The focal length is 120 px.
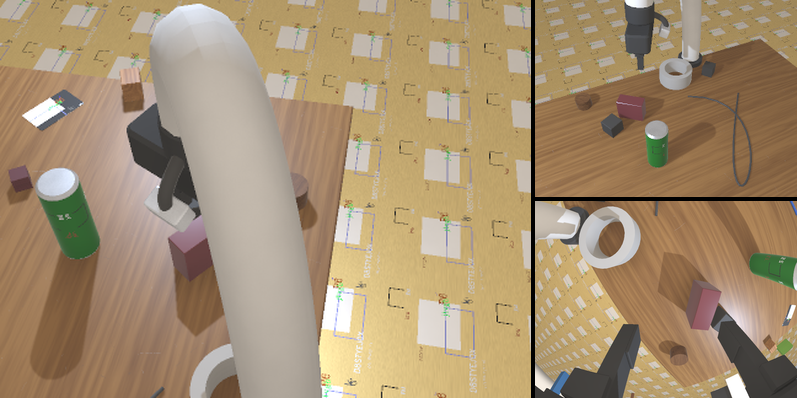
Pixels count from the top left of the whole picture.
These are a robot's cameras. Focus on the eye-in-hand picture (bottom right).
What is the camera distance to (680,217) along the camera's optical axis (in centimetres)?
19.8

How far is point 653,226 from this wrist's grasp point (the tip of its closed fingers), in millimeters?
204

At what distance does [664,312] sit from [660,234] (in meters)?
0.163

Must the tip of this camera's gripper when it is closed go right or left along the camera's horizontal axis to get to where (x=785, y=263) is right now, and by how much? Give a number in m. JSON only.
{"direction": "right", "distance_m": 0.181}

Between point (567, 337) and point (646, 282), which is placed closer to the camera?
point (646, 282)

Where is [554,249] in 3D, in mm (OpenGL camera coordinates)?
(-1219, 542, -854)

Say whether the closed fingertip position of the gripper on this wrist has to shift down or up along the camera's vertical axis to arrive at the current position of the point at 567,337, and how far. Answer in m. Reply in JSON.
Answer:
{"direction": "down", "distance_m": 0.504}

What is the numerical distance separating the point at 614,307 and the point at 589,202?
1026 mm

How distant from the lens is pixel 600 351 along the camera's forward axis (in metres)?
1.324

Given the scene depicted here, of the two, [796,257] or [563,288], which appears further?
[563,288]

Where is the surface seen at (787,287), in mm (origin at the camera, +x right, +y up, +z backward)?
(385, 38, -248)

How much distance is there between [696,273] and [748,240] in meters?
0.150

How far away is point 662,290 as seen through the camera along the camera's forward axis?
251 millimetres

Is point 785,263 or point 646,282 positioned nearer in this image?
point 785,263

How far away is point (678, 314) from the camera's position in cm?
27.2

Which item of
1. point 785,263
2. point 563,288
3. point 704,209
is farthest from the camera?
point 563,288

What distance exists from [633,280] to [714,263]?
16.9 centimetres

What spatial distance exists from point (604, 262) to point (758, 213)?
0.356 meters

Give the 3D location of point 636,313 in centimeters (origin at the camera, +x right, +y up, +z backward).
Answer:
(-6.8, -3.0, -26.9)

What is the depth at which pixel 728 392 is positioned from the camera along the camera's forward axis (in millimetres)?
1564

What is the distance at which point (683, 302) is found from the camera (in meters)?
0.261

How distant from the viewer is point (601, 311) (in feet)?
3.658

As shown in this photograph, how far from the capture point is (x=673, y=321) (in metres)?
0.278

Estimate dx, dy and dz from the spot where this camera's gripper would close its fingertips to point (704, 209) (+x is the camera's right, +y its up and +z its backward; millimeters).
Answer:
(66, 206, -100)

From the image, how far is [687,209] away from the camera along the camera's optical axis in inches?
7.55

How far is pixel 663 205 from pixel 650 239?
0.247ft

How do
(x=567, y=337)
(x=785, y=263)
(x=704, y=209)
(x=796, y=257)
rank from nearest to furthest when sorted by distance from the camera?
(x=785, y=263) → (x=704, y=209) → (x=796, y=257) → (x=567, y=337)
